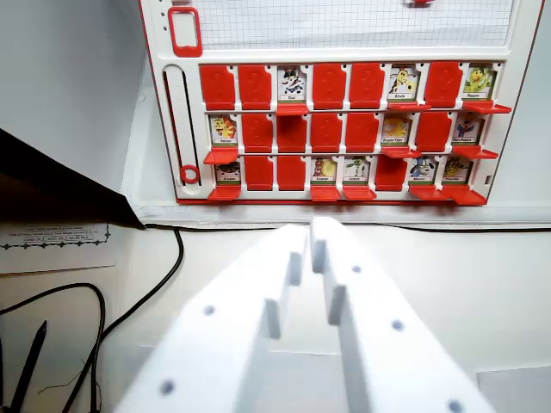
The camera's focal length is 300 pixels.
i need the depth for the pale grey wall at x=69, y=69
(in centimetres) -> Depth: 23.5 cm.
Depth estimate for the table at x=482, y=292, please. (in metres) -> I'd estimate 0.285 m.
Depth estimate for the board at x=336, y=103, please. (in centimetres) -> 25.9 cm, roughly.
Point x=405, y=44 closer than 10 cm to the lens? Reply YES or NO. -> NO
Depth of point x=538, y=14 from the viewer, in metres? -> 0.222 m.
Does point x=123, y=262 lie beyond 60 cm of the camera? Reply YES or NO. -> NO
